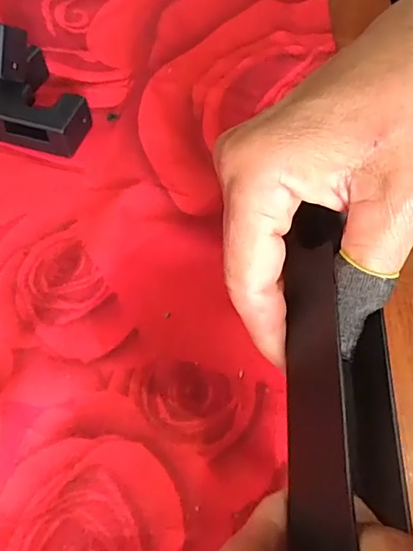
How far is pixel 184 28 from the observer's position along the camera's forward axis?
1.132 feet

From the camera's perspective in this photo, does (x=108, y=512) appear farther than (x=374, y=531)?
Yes

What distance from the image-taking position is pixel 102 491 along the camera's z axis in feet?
0.695

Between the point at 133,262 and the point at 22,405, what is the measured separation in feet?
0.261

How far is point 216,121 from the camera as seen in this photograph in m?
0.313

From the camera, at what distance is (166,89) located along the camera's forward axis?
317mm

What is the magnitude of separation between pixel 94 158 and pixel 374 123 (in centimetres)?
17.9

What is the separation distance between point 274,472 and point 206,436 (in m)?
0.031

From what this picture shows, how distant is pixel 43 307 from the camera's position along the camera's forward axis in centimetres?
24.7

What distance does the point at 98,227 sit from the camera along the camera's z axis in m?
0.267

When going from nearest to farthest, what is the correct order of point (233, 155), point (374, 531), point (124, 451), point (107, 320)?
point (374, 531)
point (233, 155)
point (124, 451)
point (107, 320)

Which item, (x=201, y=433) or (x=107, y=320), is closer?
(x=201, y=433)

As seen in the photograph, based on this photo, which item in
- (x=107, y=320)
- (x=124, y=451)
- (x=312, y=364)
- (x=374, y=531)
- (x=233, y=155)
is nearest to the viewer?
(x=374, y=531)

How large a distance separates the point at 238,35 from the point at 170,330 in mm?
222

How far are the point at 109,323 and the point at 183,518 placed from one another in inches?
3.46

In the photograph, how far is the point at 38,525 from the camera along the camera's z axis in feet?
0.692

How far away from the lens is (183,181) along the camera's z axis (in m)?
0.285

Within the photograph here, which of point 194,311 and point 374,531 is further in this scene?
point 194,311

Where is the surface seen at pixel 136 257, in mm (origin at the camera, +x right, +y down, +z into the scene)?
(-35, -11, 263)

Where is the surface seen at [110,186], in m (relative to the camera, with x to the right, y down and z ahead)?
(-0.051, -0.050, 0.278)

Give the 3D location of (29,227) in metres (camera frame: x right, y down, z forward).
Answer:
(-0.092, -0.028, 0.277)

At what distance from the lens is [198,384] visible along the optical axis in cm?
23.6

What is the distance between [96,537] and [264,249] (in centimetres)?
12.1
